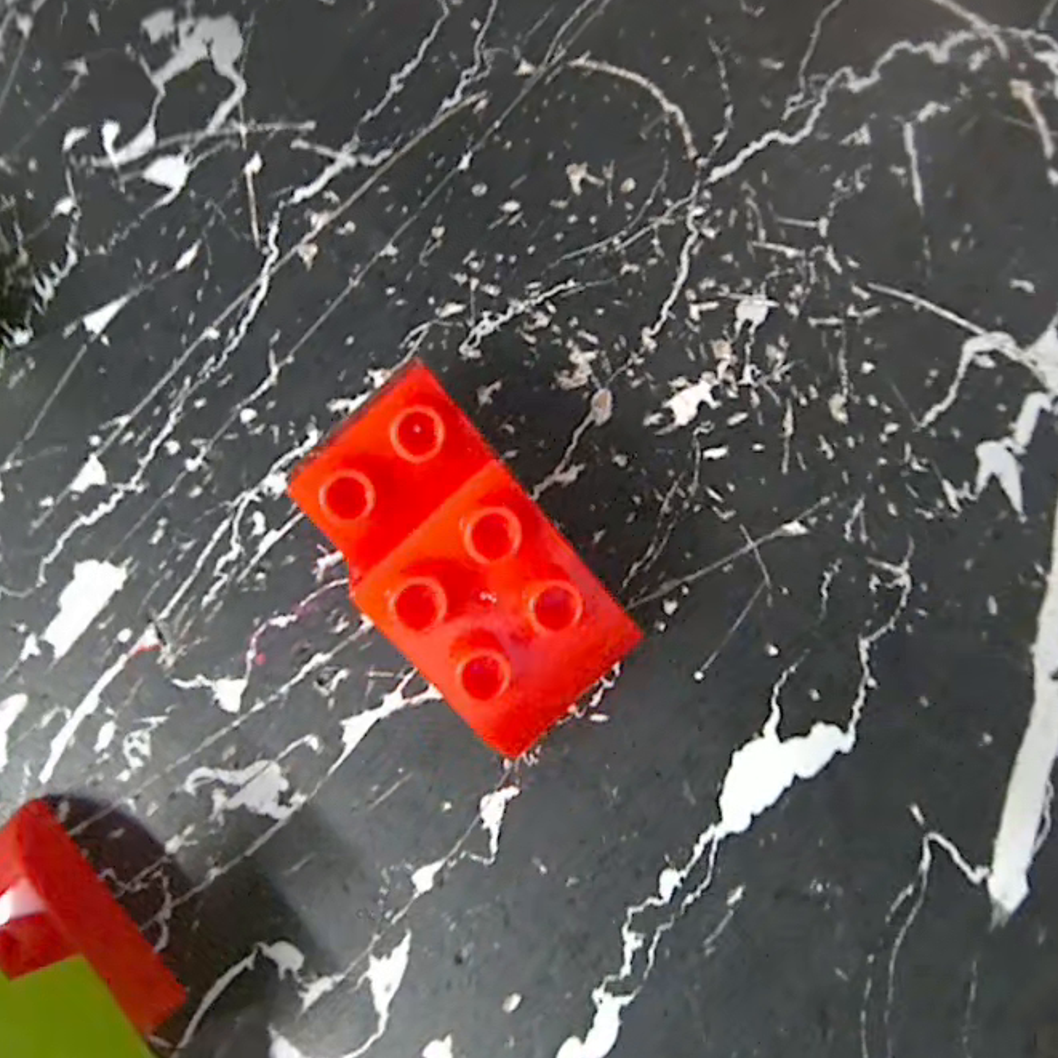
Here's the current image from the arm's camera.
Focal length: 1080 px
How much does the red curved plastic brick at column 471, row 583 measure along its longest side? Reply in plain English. Probably 6.2 centimetres.
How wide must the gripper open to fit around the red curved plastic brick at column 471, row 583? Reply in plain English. 3.1 centimetres or so.
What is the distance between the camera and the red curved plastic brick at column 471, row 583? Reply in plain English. Depth: 18.2 centimetres.
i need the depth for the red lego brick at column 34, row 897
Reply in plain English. Roughly 19.1 centimetres.
